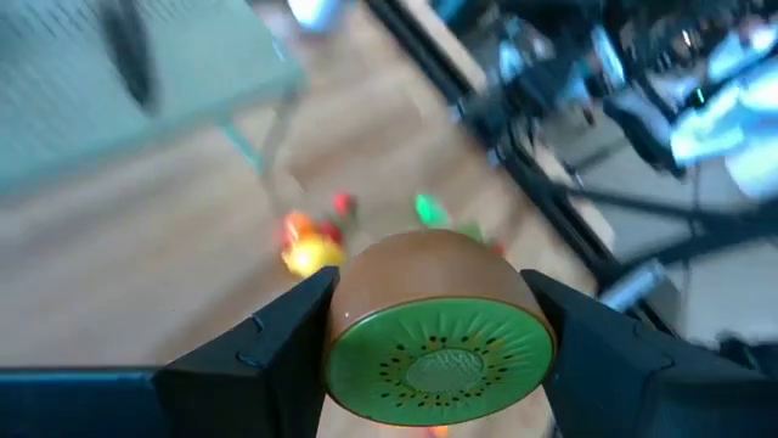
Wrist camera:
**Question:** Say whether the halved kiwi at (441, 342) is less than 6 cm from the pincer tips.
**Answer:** yes

